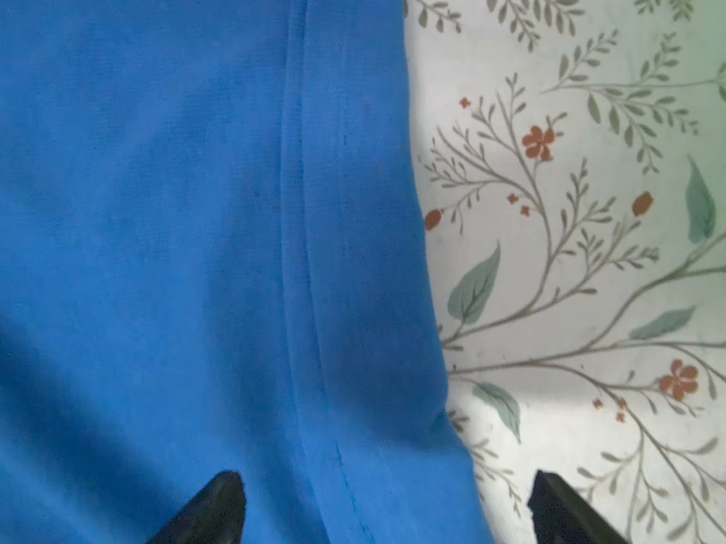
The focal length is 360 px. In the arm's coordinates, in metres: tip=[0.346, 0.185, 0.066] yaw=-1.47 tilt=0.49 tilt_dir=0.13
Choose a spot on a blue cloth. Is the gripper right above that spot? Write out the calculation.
Blue cloth: pixel (152, 306)
Going straight down, the gripper lands at: (386, 432)
Gap right in the image: about -0.083 m
Gap up in the image: about 0.045 m
Image right, in the arm's axes = (cos(yaw), sin(yaw)) = (cos(-1.47), sin(-1.47)) = (0.101, -0.995)
Image up, in the arm's axes = (-sin(yaw), cos(yaw)) = (0.995, 0.101)
Move = gap right * image right + gap up * image up = -0.083 * (0.101, -0.995) + 0.045 * (0.995, 0.101) = (0.036, 0.087) m
Target = tip + move = (0.346, 0.185) + (0.036, 0.087) = (0.382, 0.272) m
Length of the move = sqrt(0.036^2 + 0.087^2) = 0.094 m
Lined up (within 0.02 m)? 0.094 >= 0.02, so no
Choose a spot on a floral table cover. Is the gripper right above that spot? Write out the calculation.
Floral table cover: pixel (671, 243)
Going straight down, the gripper lands at: (386, 432)
Gap right in the image: about 0.114 m
Gap up in the image: about 0.068 m
Image right, in the arm's axes = (cos(yaw), sin(yaw)) = (cos(-1.47), sin(-1.47)) = (0.101, -0.995)
Image up, in the arm's axes = (-sin(yaw), cos(yaw)) = (0.995, 0.101)
Move = gap right * image right + gap up * image up = 0.114 * (0.101, -0.995) + 0.068 * (0.995, 0.101) = (0.079, -0.107) m
Target = tip + move = (0.346, 0.185) + (0.079, -0.107) = (0.425, 0.078) m
Length of the move = sqrt(0.079^2 + (-0.107)^2) = 0.133 m
Lined up (within 0.02 m)? 0.133 >= 0.02, so no
